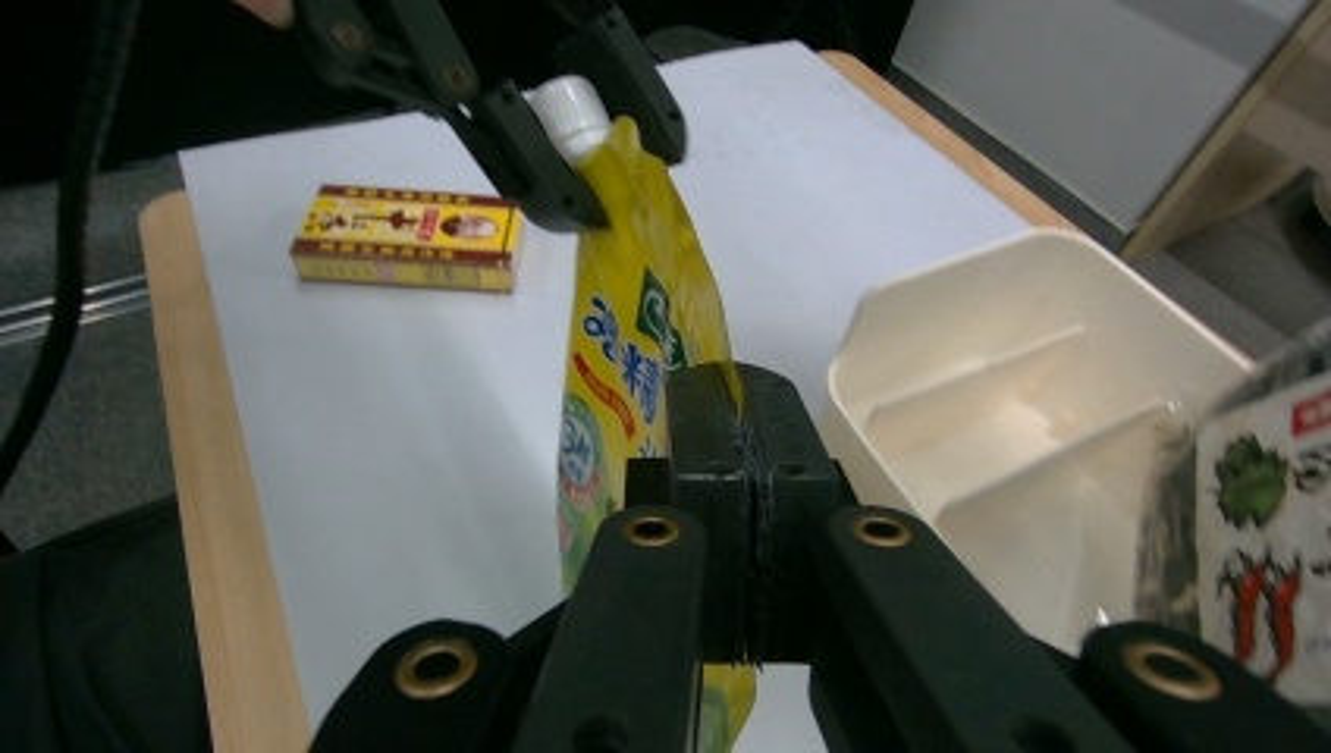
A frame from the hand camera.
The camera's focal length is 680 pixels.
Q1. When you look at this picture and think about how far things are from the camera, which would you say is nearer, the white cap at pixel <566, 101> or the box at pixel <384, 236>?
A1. white cap

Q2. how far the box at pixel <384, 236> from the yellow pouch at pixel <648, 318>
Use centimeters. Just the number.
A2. 27.2

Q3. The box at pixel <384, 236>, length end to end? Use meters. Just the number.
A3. 0.118

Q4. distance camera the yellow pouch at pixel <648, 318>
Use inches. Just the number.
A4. 6.4

